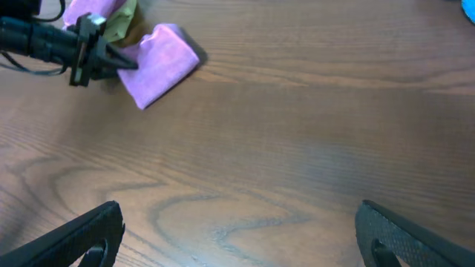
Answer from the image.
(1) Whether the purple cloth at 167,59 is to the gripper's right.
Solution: no
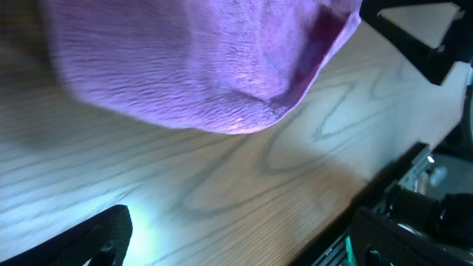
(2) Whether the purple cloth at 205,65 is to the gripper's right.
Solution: no
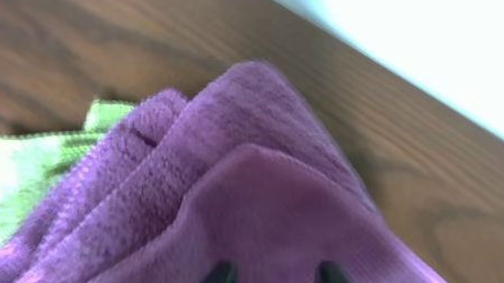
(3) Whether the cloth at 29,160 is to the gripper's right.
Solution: no
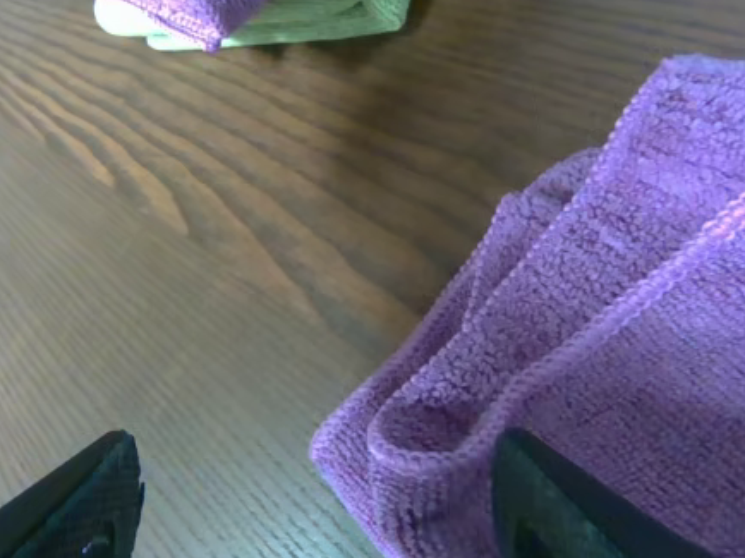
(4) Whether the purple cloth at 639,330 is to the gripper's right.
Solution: yes
